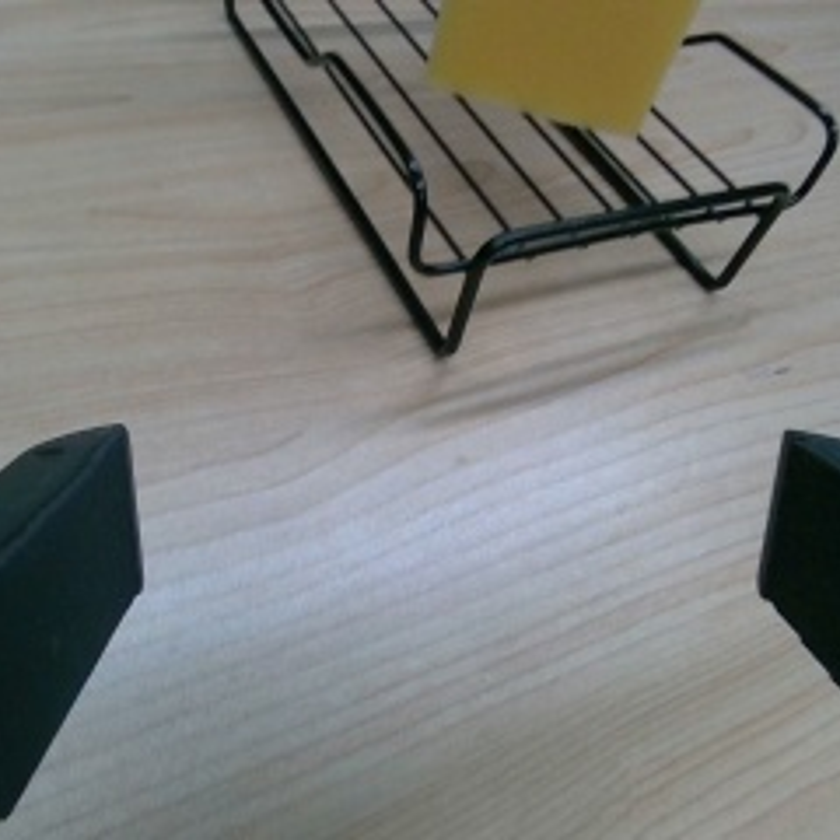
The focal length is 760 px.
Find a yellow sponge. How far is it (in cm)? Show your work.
Location: (565, 61)
Endpoints: (432, 66), (666, 66)
Size in pixels = 666 - 432 = 234 px
Real size ~ 6.8 cm
Depth = focal length * real size / size in pixels = 760 * 6.8 / 234 = 22.1 cm
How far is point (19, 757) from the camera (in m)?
0.069
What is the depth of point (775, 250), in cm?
27.9
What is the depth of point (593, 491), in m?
0.200
